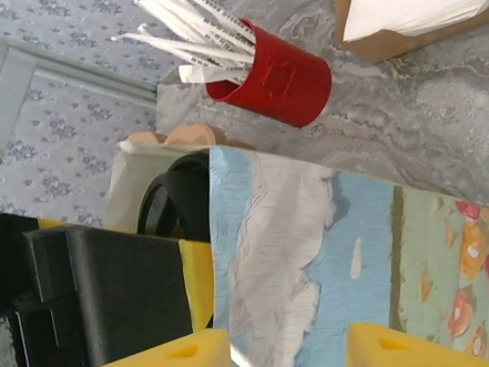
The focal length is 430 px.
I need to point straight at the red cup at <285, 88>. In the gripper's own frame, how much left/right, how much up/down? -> You'd move 0.1in right and 1.4in down.
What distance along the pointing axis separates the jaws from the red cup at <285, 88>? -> Roughly 15.7in ahead of the tips.
